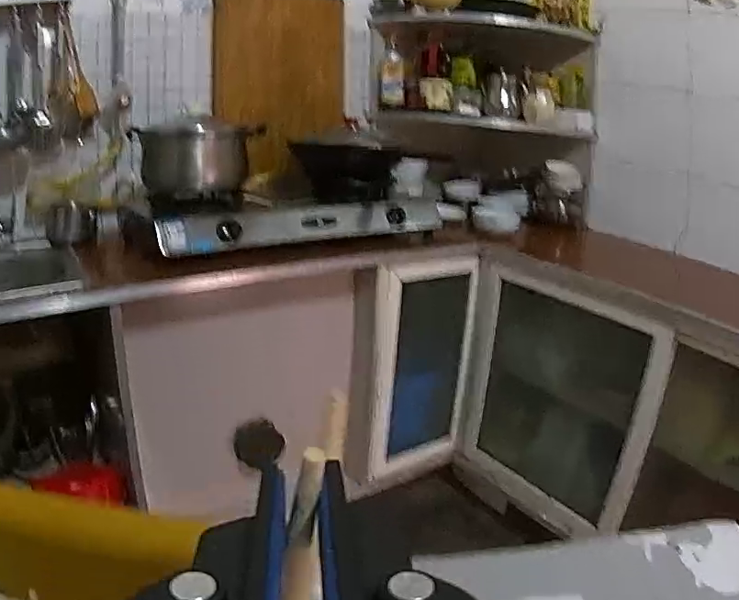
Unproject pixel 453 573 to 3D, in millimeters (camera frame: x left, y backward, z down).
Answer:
(-62, -349, 184)

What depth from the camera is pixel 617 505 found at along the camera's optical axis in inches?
45.77

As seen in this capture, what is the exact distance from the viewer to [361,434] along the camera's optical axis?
1403 mm

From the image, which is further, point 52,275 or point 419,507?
point 419,507

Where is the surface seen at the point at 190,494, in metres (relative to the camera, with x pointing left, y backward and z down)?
(0.390, -1.157, 0.431)

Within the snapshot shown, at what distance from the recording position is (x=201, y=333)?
3.522 ft

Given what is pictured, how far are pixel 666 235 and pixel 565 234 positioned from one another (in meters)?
0.326

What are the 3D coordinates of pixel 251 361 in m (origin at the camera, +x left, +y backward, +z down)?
(0.248, -1.176, 0.131)

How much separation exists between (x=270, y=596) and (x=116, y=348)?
3.207ft

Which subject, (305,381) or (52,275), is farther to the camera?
(305,381)

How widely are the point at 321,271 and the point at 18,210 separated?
78.3 cm

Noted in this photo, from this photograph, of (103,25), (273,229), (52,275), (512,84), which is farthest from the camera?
(512,84)

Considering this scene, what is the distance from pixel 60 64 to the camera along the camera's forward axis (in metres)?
1.167

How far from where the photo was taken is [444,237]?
1.434 m

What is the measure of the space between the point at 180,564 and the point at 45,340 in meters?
0.940

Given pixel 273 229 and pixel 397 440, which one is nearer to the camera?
pixel 273 229

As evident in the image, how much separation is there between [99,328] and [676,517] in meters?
1.283

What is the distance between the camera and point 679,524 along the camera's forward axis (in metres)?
1.058

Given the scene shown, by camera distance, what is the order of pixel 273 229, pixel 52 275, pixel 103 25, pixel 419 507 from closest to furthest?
pixel 52 275 < pixel 273 229 < pixel 103 25 < pixel 419 507

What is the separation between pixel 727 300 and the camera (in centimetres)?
109.0

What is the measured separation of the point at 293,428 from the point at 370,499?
350 mm

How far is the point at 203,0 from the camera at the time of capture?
54.10 inches

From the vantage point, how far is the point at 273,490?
105 mm
